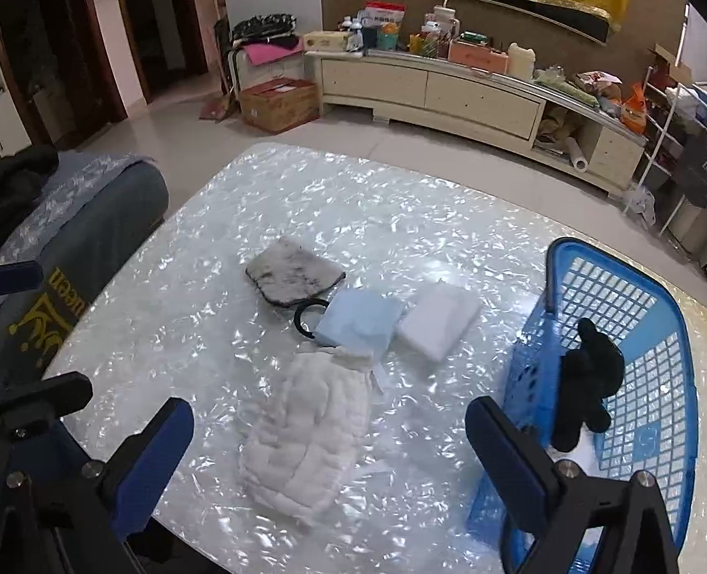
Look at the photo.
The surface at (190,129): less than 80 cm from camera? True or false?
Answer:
false
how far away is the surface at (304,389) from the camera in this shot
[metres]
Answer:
Maybe 0.26 m.
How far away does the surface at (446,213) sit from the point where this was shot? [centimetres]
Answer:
The surface at (446,213) sits about 45 cm away.
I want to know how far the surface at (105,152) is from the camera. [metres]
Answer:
It's roughly 1.66 m from the lens.
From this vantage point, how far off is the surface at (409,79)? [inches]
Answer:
51 in or so.
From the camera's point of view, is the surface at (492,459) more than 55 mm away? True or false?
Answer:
true
